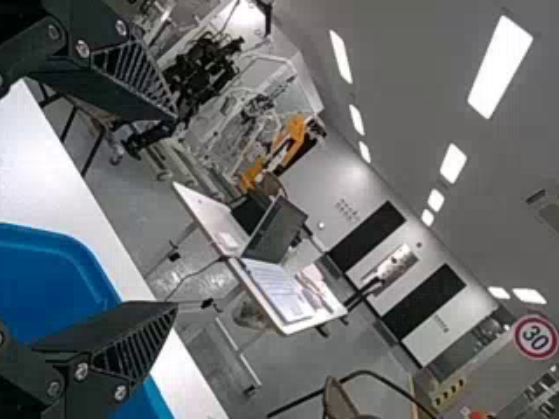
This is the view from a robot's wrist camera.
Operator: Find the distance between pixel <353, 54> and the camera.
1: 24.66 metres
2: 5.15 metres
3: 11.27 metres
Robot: 2
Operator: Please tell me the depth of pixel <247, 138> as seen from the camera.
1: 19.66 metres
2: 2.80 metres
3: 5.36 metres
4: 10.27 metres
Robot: 3
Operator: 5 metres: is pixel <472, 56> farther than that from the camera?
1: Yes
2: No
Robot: 2
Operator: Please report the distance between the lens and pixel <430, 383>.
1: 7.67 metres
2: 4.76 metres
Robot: 1
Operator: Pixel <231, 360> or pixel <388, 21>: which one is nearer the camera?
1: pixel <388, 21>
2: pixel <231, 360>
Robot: 2
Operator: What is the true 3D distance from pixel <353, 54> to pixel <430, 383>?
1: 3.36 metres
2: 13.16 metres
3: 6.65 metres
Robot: 3
